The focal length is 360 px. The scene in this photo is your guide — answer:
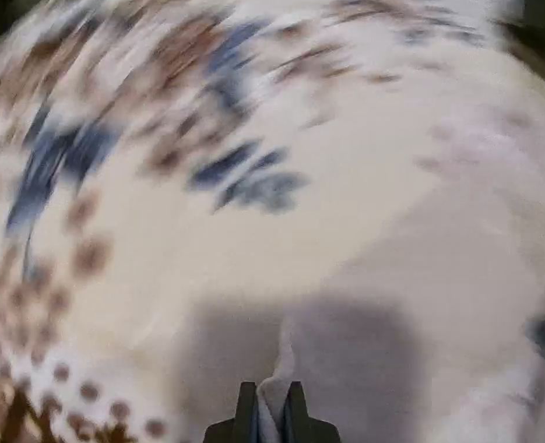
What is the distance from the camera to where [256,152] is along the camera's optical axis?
195 millimetres

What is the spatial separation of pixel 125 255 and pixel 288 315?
8.5cm

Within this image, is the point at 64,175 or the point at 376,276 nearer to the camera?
the point at 376,276

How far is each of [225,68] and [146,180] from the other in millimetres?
104

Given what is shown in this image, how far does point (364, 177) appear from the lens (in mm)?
188

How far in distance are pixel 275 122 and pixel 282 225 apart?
0.228 ft

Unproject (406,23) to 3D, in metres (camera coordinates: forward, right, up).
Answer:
(0.290, 0.126, 0.198)

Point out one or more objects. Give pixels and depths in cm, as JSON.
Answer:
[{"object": "white garment", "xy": [527, 264], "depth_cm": 17.0}]

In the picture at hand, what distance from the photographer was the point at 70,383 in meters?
0.13

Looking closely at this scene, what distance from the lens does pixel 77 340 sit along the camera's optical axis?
0.474 feet

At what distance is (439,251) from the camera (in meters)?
0.17

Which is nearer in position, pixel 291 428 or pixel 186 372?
pixel 291 428

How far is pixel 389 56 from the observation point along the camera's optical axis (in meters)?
0.25

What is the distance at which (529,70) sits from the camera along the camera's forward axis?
30.1cm

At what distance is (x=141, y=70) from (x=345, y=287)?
0.698 feet

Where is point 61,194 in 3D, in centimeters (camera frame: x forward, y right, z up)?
(18.6, -12.4, 2.2)

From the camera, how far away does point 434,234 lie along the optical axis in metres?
0.17

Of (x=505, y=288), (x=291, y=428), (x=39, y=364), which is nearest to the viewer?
(x=291, y=428)
